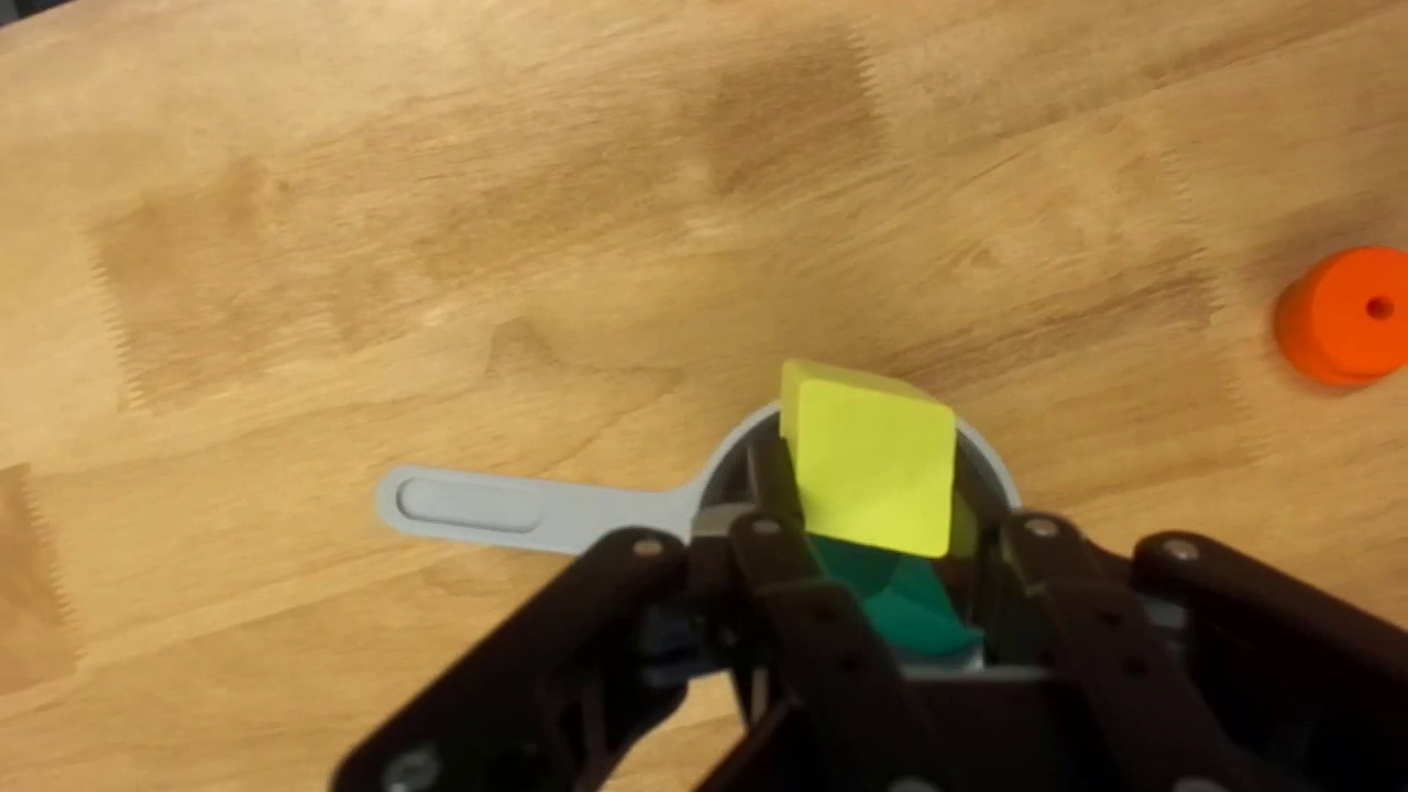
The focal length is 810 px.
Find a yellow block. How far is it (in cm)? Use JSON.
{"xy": [867, 430], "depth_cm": 14.6}
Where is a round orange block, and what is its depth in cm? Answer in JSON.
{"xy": [1342, 309], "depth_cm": 23.1}
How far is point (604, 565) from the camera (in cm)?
11.4
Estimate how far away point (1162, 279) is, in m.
0.255
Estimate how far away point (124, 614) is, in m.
0.284
